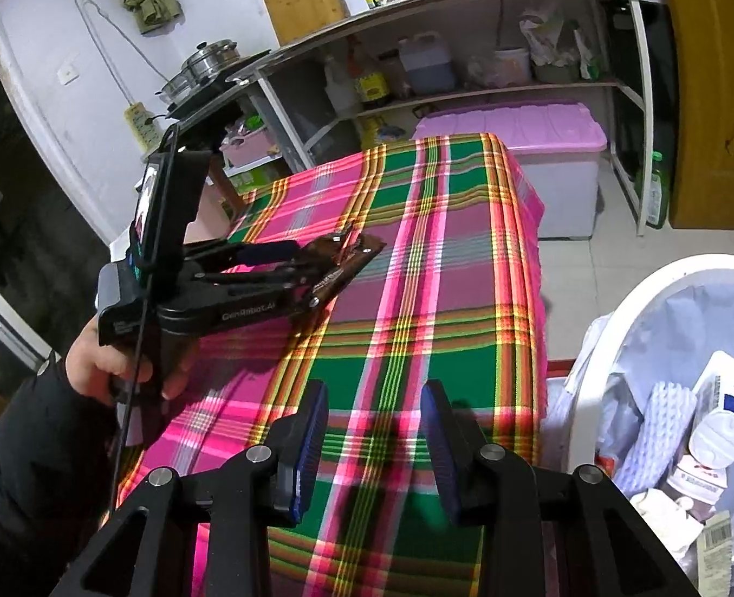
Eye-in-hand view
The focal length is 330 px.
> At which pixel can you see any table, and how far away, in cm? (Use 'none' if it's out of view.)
<428, 280>, 21.9 cm
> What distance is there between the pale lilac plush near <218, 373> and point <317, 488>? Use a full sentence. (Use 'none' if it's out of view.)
none
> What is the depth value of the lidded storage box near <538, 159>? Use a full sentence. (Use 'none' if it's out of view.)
The estimated depth of the lidded storage box near <538, 159> from the camera is 66.7 cm.
